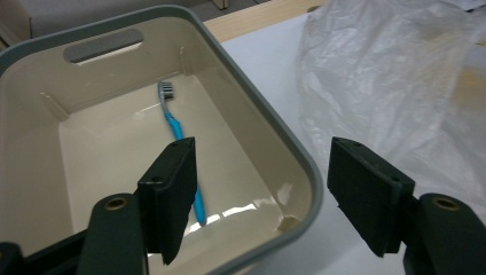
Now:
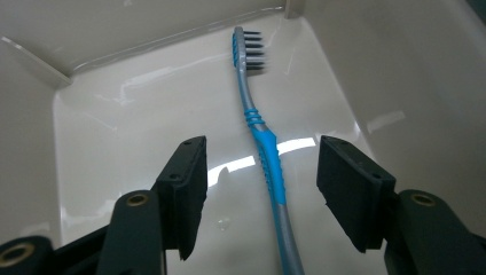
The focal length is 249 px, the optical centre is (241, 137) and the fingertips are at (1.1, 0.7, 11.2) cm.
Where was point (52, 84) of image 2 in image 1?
[59, 118]
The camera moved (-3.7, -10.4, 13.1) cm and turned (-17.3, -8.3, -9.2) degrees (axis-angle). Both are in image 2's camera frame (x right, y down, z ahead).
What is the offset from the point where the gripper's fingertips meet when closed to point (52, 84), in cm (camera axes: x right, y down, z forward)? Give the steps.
In image 1: (59, 118)
Lens distortion: small
Without the rotation = (59, 118) rotated by (17.3, 8.3, 9.2) degrees = (108, 17)
Disparity in y = 17 - 84 = -67 px
Pixels from centre = 17 - 137 = -120 px
Depth = (focal length * move down - pixels from centre * move ahead) / disparity = (249 * (-10.4) - (-120) * 13.1) / (-67) = (-2589.6 - (-1572)) / (-67) = -1017.6 / (-67) = 15.2 cm
Right of the camera ≈ -11.7 cm
Down from the camera ≈ -3.3 cm
From the fingertips = (right, down, depth) - fingertips = (-11.7, -3.3, 15.2) - (1.1, 0.7, 11.2) = (-12.8, -4.0, 4.0) cm
Is that point where the fingertips would close? no
